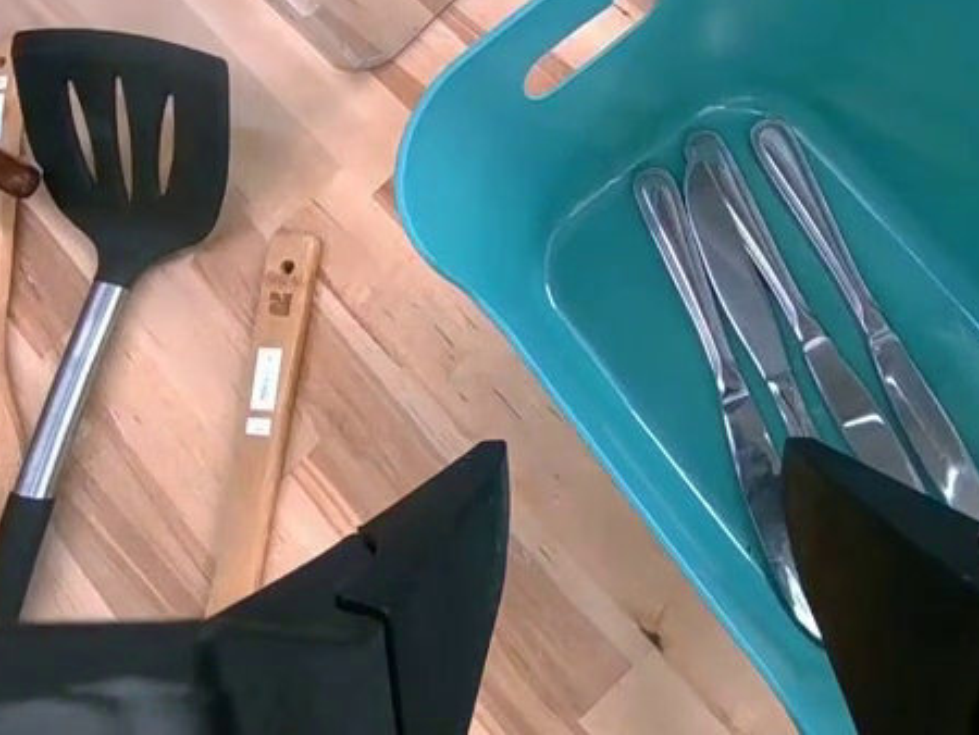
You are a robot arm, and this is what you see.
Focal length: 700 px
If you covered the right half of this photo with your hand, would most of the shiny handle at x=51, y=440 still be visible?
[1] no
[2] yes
2
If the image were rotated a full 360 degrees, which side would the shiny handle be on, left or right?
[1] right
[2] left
2
